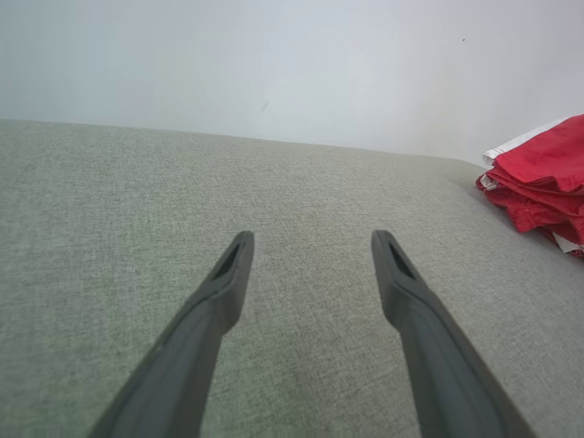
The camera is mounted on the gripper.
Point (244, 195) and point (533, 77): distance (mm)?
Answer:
888
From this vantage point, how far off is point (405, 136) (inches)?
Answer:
25.8
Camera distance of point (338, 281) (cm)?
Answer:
17.2
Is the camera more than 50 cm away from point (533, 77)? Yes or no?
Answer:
Yes.
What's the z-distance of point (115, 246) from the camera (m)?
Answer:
0.148
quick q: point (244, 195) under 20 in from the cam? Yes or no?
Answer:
Yes.
